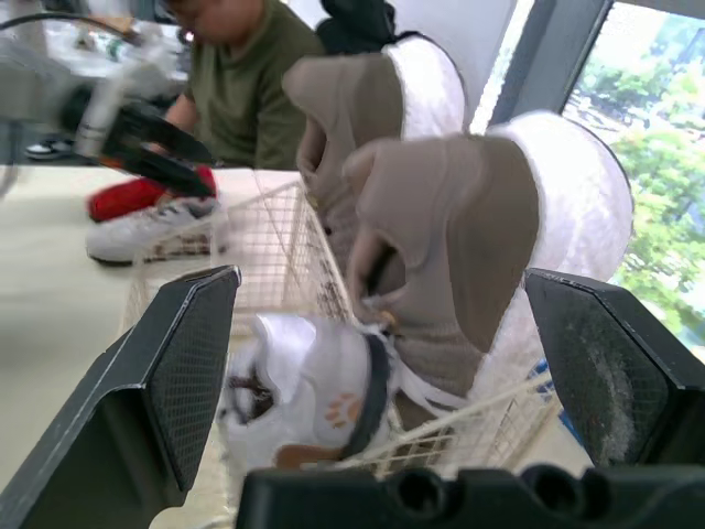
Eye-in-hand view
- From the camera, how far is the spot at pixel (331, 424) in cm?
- Around 20.2 centimeters.
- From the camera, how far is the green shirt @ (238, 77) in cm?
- Around 89.5 centimeters.
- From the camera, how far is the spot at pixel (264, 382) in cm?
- Around 19.6 centimeters.
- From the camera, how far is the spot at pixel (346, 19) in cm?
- Around 89.9 centimeters.
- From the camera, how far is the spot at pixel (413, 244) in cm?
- Around 18.8 centimeters.
